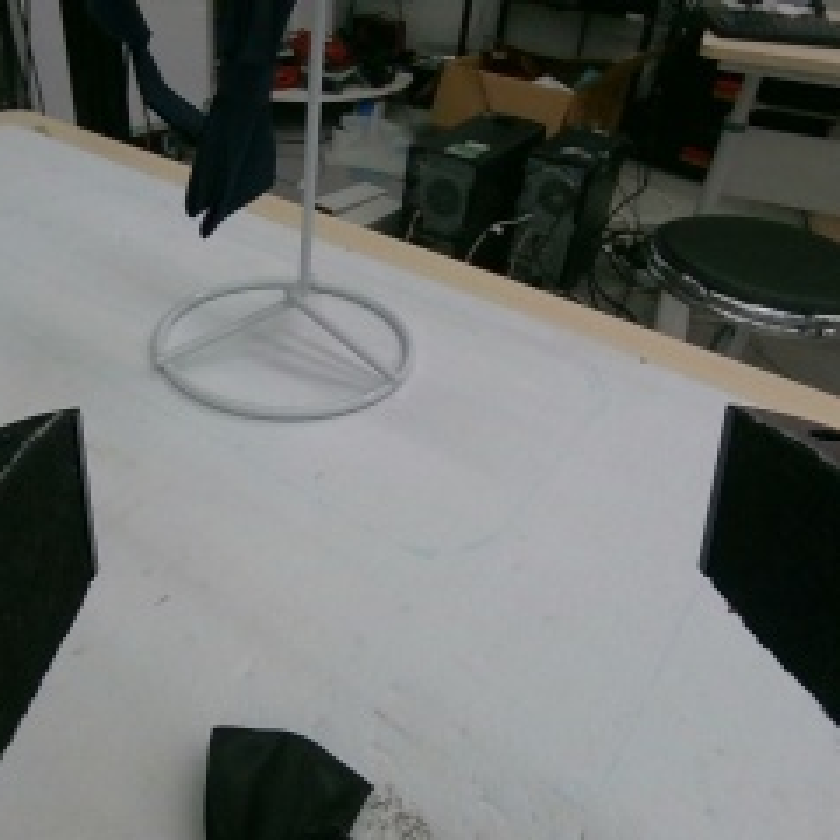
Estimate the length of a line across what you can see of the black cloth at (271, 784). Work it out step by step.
Physical size ≈ 4.4 cm
Opposite edges: (208, 784), (369, 784)
Apparent size = 369 - 208 = 161 px
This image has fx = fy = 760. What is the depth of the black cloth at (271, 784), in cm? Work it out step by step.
Depth = focal length · physical size / apparent size = 760 · 4.4 / 161 = 20.8 cm
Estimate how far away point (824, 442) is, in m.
0.083
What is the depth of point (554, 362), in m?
0.405
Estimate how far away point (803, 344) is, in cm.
176.2
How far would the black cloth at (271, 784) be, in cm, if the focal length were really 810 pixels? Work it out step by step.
Depth = focal length · physical size / apparent size = 810 · 4.4 / 161 = 22.1 cm
